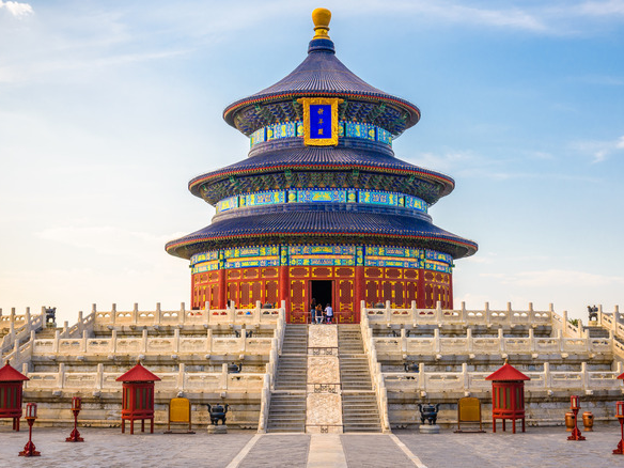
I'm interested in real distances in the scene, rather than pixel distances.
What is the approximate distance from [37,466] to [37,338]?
920 inches

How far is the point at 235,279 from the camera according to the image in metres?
57.4

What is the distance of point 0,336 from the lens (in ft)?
160

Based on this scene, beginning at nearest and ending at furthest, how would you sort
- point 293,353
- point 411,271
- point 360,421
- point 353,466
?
1. point 353,466
2. point 360,421
3. point 293,353
4. point 411,271

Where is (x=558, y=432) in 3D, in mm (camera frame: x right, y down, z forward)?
(8457, 6806, 32491)

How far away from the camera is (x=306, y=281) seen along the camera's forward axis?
182 feet

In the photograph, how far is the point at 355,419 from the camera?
3302cm

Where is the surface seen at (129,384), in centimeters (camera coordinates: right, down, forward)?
(-620, 511, 3239)

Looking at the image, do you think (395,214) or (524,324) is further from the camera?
(395,214)

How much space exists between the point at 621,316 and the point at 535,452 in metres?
23.1

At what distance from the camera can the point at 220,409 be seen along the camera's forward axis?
32.7 meters

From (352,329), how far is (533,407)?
10.5 meters

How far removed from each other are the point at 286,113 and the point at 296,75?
3.73 m

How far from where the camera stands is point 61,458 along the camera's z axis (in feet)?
80.2

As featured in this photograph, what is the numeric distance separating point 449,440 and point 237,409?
27.8 ft

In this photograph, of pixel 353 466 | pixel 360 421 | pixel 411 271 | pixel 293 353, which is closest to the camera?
pixel 353 466

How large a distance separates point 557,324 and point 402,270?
47.4 ft

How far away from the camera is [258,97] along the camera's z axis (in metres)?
61.2

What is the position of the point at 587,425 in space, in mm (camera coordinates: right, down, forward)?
(9538, 6649, 32791)

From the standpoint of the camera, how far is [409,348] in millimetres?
38017

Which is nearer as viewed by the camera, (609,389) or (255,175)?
(609,389)

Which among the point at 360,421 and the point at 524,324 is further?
the point at 524,324

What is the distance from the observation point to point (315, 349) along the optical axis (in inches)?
1569
